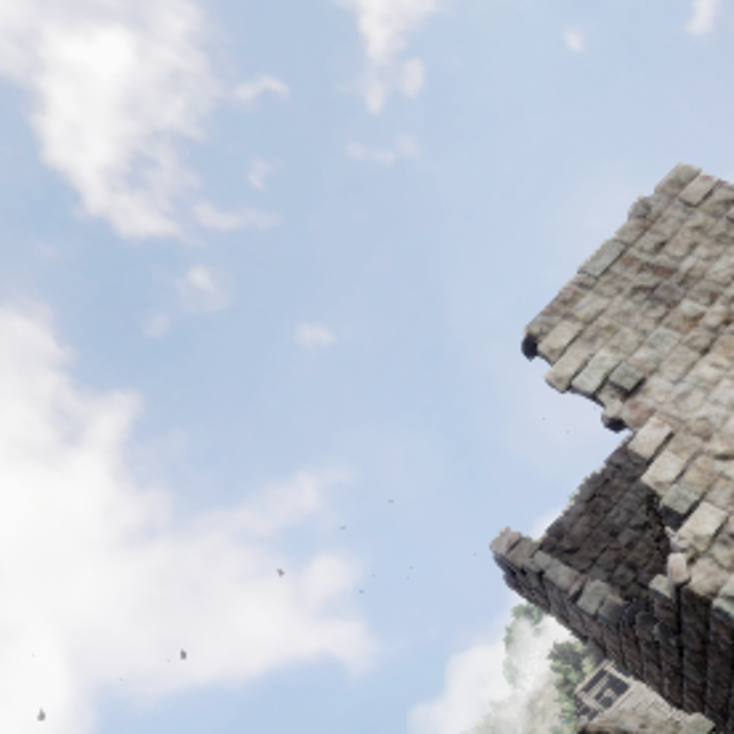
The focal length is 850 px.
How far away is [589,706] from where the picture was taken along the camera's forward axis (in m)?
47.1

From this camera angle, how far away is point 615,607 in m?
12.8

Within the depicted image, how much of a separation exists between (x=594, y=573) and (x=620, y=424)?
548cm

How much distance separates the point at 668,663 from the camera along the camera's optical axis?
12155 millimetres

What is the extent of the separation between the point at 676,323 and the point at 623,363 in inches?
41.0

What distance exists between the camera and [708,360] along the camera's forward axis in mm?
11050

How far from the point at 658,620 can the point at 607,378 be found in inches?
143

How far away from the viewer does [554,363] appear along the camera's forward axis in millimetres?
11887

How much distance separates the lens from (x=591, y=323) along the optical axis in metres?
12.1

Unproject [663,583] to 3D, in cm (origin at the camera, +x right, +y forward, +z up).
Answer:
(379, 1006, -276)

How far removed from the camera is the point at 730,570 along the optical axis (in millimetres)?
9239

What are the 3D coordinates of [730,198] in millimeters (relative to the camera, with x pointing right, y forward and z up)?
(5677, 12658, 2589)

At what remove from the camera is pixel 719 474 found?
10004 millimetres

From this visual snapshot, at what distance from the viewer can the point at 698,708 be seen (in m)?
12.9

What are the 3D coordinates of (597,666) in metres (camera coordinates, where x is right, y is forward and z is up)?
(15.66, 53.70, -20.22)
